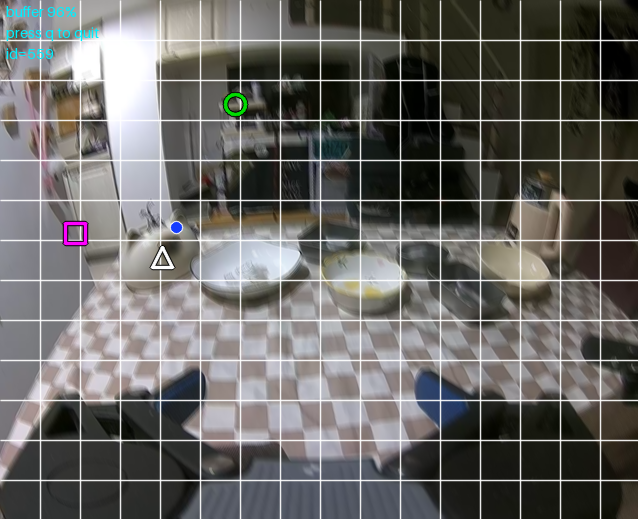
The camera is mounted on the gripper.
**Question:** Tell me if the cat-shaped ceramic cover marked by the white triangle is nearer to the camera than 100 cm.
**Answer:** Yes.

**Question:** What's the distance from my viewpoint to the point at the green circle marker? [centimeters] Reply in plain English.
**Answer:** Looks like 195.3 cm.

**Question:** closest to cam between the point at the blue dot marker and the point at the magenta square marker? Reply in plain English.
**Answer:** The point at the blue dot marker is nearer.

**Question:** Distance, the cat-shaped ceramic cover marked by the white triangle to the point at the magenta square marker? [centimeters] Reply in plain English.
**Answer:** Looks like 88.9 cm.

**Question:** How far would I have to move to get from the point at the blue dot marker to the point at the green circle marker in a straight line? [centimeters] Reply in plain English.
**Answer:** Close to 173.8 cm.

